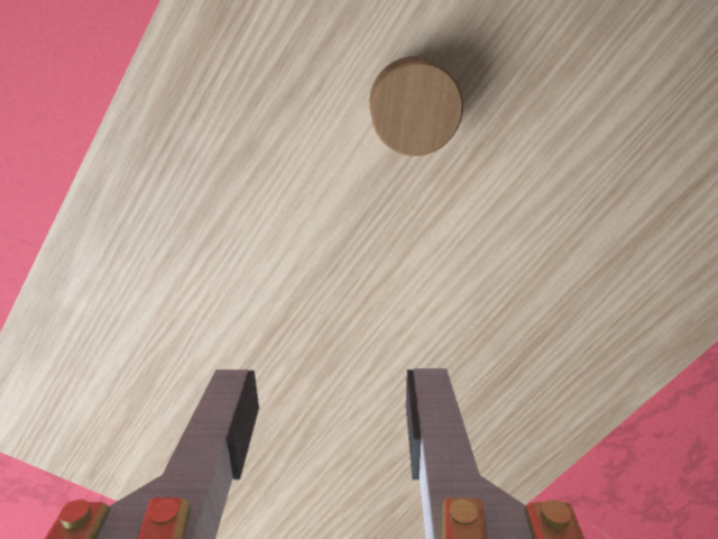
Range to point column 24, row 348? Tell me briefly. 11.5 inches from the camera.
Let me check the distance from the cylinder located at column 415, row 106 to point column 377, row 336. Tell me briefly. Around 5.0 inches, point to point.
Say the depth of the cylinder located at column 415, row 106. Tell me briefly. It's roughly 8.5 inches from the lens.
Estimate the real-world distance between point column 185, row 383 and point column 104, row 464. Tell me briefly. They're about 3.3 inches apart.
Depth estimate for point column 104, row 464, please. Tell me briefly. Around 13.0 inches.
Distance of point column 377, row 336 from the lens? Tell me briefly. Looks like 11.5 inches.
